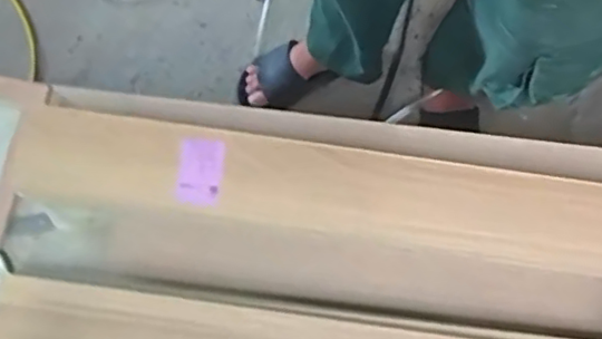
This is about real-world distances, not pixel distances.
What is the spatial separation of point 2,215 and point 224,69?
693 mm

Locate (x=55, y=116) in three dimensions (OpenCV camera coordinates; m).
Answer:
(-0.244, -0.054, 0.714)

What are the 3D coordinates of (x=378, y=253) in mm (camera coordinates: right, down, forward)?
(81, 87, 723)

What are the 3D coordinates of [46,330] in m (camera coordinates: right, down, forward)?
(-0.231, 0.146, 0.668)

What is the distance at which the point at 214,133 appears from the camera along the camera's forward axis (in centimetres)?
66.2

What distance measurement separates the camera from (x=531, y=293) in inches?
26.82

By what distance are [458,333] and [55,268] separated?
1.319 ft

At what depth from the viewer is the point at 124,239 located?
28.09 inches

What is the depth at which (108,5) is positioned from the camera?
4.698 ft

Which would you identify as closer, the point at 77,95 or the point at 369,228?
the point at 369,228

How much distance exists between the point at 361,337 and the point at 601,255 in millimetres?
227

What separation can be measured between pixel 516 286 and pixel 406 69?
28.16 inches

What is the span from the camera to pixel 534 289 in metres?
0.68

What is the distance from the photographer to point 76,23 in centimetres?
142.9

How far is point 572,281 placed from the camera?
0.68 metres

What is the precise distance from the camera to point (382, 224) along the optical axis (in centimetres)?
63.2

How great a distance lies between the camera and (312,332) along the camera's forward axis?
63.8cm

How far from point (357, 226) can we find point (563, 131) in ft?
2.59

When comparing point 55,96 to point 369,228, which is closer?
point 369,228

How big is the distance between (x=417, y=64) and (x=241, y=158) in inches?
30.12
